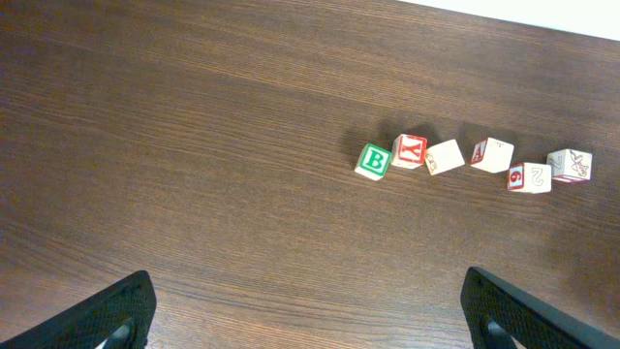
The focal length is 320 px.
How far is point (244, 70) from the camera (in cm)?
39.8
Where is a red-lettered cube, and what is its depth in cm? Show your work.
Location: (408, 148)
Edges: (393, 148), (424, 154)
Apparent span = √((424 - 393)² + (154 - 148)²) = 32 px
Actual span ≈ 3.5 cm
Depth = focal length · actual span / apparent span = 320 · 3.5 / 32 = 35.0 cm
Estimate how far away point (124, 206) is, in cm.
37.1
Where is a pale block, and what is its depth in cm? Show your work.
Location: (444, 156)
Edges: (427, 163), (459, 151)
Apparent span = √((459 - 427)² + (163 - 151)²) = 34 px
Actual span ≈ 3.7 cm
Depth = focal length · actual span / apparent span = 320 · 3.7 / 34 = 34.8 cm
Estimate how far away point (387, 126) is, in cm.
38.8
